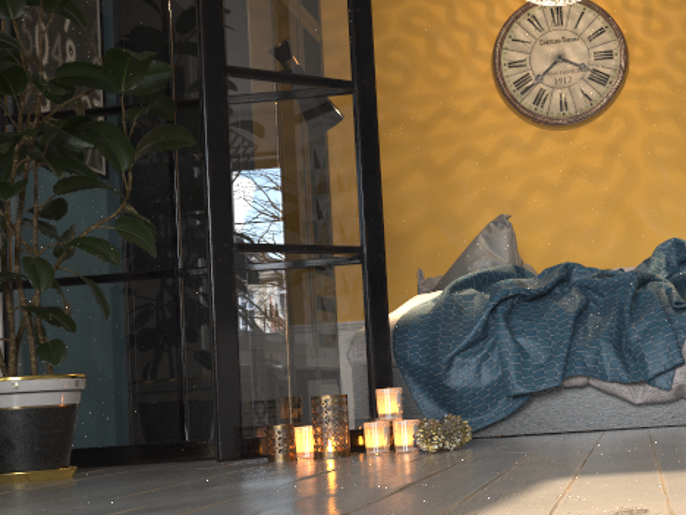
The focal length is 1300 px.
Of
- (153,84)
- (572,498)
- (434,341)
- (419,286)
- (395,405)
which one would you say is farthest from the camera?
(419,286)

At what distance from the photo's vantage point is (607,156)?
6.86 meters

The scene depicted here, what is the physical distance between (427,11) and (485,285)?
2.52 m

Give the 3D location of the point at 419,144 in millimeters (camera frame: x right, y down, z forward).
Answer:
(422, -616, 7090)

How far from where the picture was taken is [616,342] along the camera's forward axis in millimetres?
4563

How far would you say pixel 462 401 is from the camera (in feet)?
15.3

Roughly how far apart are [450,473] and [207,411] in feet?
5.97

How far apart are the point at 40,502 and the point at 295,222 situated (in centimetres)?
161

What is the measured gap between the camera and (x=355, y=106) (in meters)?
4.37

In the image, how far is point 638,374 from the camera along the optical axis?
447cm

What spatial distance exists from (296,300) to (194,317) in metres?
0.49

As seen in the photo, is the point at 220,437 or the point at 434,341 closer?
the point at 220,437

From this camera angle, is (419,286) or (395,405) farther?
(419,286)

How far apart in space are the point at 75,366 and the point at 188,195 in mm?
695

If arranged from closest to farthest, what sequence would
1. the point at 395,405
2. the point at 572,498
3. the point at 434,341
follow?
the point at 572,498
the point at 395,405
the point at 434,341

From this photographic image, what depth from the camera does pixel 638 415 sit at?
15.1 feet

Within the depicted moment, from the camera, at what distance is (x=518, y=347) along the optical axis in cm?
459

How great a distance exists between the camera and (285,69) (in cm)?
423

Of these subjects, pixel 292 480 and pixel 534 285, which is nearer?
pixel 292 480

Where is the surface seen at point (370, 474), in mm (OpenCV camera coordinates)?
(60, 476, 2855)

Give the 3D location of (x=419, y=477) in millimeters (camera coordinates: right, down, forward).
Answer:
(156, 445, 2622)

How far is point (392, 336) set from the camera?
480 cm

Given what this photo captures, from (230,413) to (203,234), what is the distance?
0.78 meters
